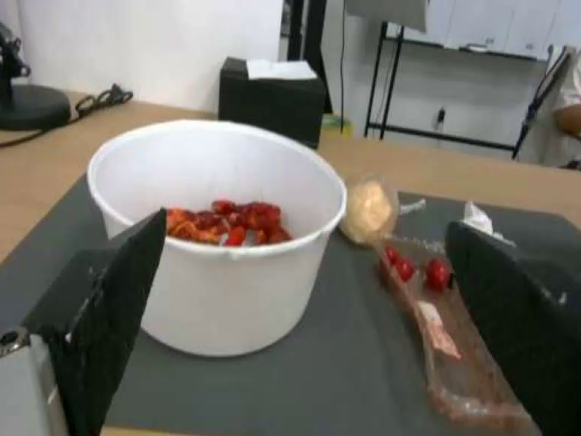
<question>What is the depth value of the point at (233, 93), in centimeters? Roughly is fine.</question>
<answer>~66 cm.</answer>
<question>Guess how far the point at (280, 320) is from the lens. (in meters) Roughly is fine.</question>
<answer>~0.31 m.</answer>
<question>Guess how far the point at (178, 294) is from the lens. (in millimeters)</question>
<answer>~264 mm.</answer>
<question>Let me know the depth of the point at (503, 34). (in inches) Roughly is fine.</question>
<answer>~111 in.</answer>
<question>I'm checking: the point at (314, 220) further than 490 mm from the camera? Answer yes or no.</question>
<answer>No.</answer>
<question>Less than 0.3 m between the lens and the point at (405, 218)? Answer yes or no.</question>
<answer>No.</answer>
